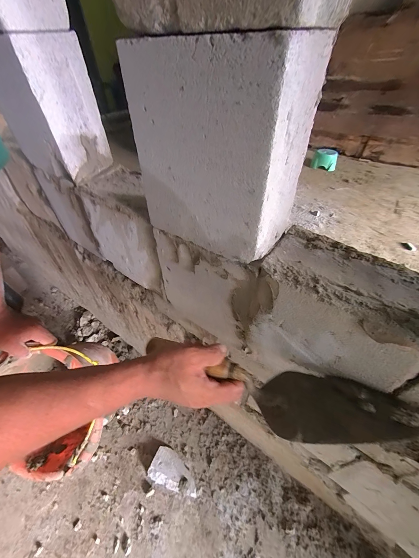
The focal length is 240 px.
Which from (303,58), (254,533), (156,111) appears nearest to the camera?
(303,58)

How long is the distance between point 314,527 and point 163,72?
37.74 inches

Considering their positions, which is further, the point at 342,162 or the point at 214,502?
the point at 342,162

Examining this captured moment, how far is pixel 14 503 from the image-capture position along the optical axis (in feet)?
2.12

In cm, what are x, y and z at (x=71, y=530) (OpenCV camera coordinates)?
(-35.8, 64.8, 61.0)

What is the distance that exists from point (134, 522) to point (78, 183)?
0.84 meters

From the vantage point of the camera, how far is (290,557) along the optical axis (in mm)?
587

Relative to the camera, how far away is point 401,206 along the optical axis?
169.6 cm

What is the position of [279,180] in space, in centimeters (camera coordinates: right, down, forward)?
(6.8, -9.8, 23.7)

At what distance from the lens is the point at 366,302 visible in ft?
0.82

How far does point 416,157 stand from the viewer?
2.13m

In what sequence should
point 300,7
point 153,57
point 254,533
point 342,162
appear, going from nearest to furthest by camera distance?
point 300,7, point 153,57, point 254,533, point 342,162

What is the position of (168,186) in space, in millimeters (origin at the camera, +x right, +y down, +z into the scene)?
(-50, -112, 286)

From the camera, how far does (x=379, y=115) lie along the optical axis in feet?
6.90

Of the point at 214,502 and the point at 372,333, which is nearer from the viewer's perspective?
the point at 372,333

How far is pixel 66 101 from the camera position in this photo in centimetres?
37.7

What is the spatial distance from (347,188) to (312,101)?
206.0cm

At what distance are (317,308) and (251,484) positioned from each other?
68.7cm

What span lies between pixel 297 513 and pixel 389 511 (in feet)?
0.96

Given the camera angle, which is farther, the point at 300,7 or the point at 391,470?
the point at 391,470

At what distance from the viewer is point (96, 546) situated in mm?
593

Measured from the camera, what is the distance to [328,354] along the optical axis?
0.29m

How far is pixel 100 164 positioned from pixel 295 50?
41.0 cm
